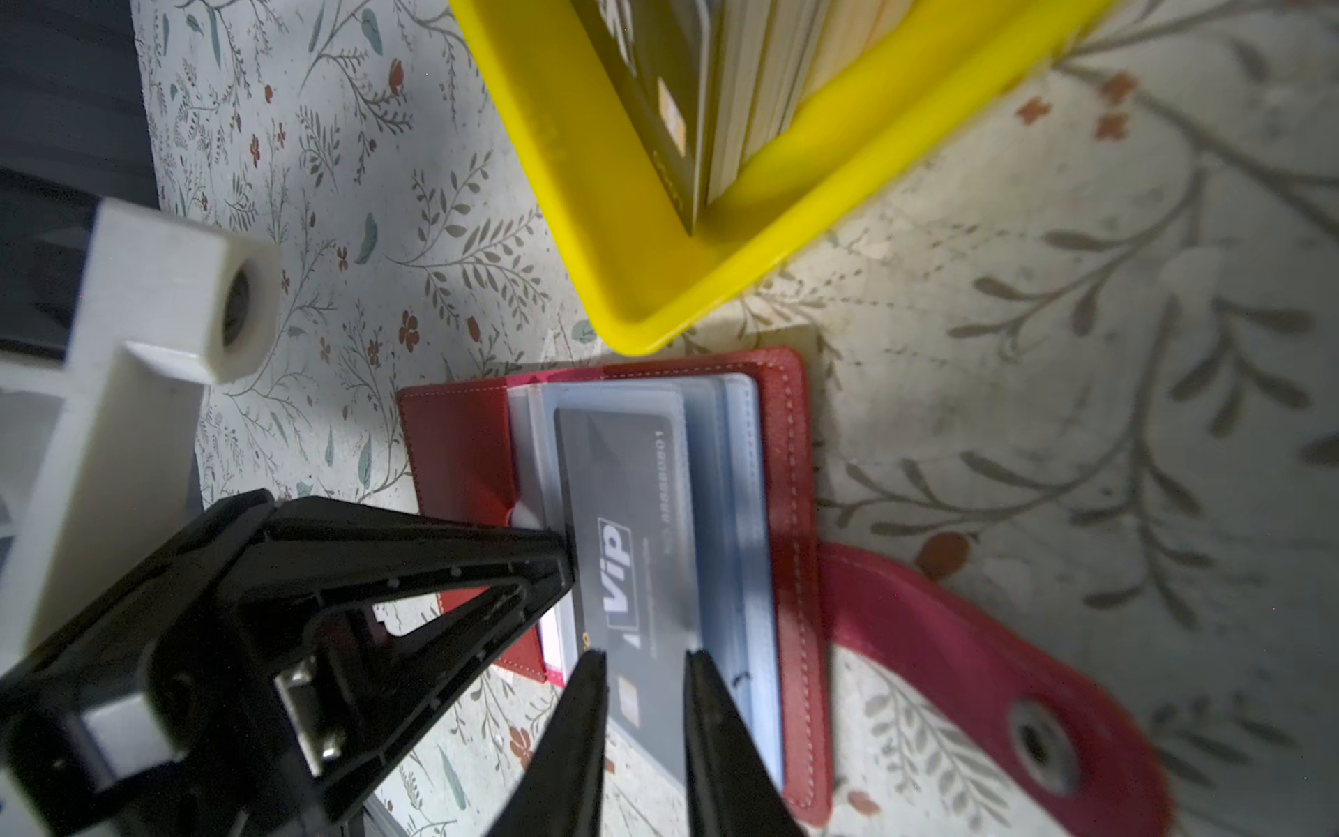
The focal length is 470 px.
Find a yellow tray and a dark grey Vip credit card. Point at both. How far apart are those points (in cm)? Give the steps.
Yellow tray: pixel (653, 274), depth ≈ 9.3 cm
Dark grey Vip credit card: pixel (621, 451), depth ≈ 11.7 cm
Gap across the image ≈ 3.5 cm
Depth gap = 11.7 - 9.3 = 2.4 cm
Straight-line distance = √(gap across the image² + depth gap²) = √(3.5² + 2.4²) = 4.2 cm
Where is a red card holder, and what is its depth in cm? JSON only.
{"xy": [457, 428], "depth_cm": 17.4}
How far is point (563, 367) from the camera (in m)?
0.149
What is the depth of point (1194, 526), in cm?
7.1
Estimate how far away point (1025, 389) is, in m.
0.081
